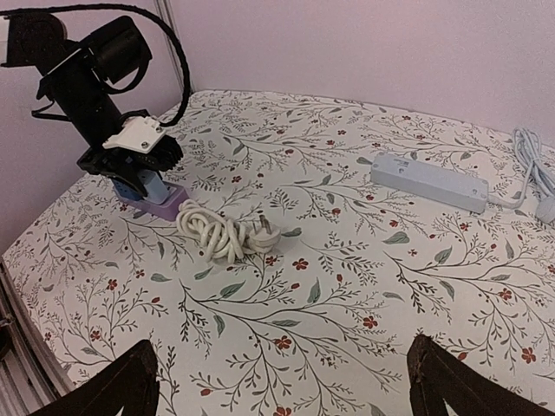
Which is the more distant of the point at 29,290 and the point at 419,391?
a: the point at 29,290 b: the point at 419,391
a: the point at 29,290
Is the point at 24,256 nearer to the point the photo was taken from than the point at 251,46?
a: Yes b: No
a: Yes
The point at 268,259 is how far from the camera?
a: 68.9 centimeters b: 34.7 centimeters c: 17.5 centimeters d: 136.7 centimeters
b: 34.7 centimeters
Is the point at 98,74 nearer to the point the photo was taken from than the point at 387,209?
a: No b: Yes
b: Yes
